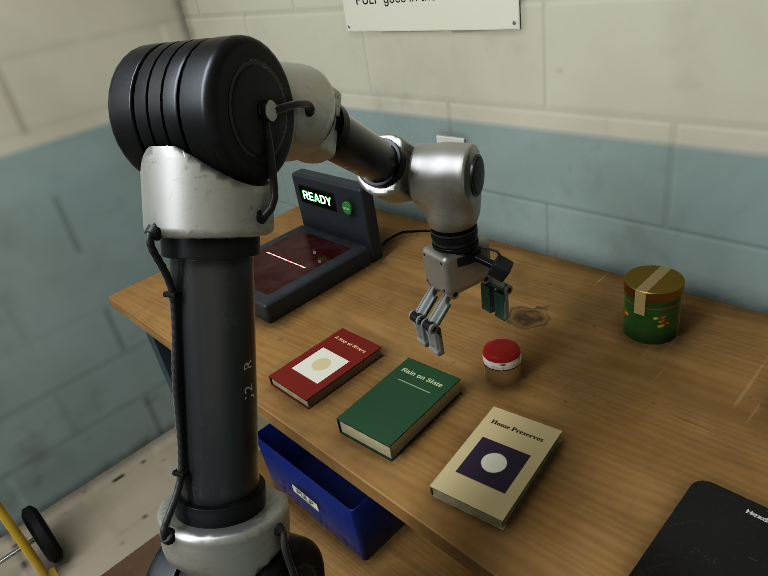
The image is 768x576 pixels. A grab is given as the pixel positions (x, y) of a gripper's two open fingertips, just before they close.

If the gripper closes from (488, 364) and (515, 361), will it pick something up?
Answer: No

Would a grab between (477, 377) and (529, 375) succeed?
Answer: No

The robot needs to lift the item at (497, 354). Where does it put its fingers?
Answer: [[477, 363], [527, 361]]

